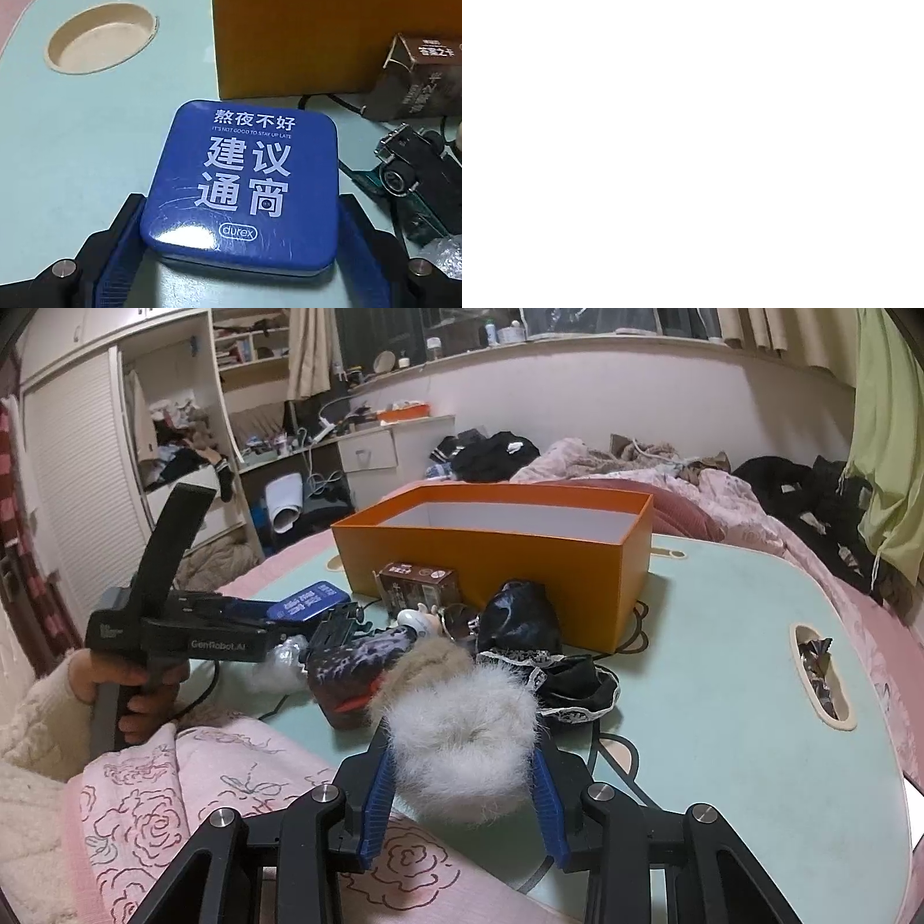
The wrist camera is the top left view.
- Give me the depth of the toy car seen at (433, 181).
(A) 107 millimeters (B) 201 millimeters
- A
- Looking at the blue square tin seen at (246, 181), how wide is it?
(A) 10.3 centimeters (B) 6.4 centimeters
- B
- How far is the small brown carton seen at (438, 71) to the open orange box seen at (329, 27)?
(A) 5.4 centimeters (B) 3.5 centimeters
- A
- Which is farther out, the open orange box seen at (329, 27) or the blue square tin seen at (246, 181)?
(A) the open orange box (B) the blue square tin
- A
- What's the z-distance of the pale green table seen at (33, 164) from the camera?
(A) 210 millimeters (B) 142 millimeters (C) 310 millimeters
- B
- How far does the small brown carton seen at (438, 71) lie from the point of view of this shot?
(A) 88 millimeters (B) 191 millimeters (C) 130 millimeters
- C
